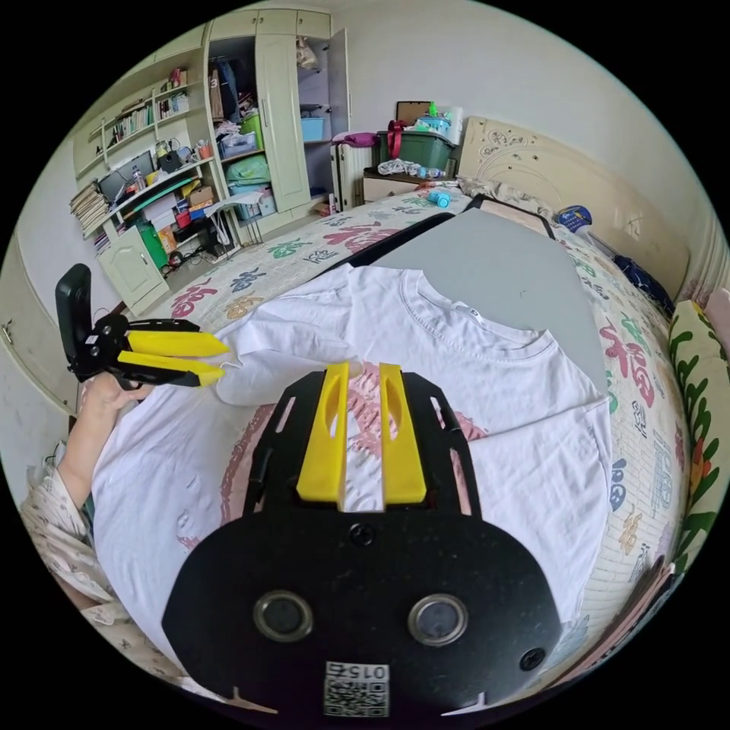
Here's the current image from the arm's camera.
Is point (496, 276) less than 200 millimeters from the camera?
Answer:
nope
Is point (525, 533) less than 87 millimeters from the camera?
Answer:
nope
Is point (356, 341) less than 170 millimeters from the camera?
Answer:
nope
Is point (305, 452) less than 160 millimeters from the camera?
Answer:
yep
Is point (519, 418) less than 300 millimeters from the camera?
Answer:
yep
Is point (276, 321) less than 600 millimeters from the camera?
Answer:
yep
